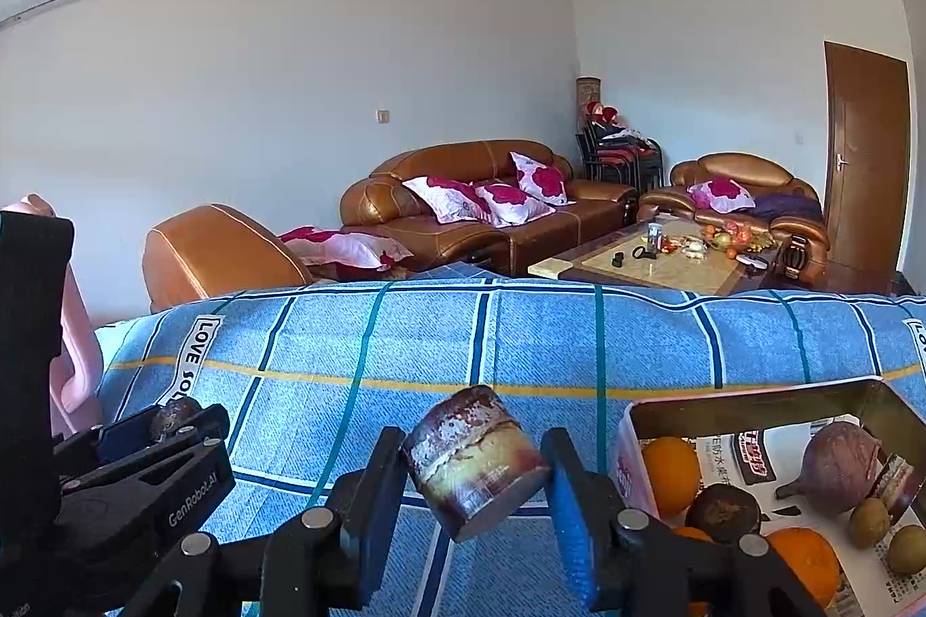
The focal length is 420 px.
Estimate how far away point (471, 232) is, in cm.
195.7
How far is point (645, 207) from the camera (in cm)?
292.2
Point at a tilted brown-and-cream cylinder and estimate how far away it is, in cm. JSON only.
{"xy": [476, 471], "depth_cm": 9.3}
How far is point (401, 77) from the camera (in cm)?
236.8
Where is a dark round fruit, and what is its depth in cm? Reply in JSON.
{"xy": [725, 511], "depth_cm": 14.6}
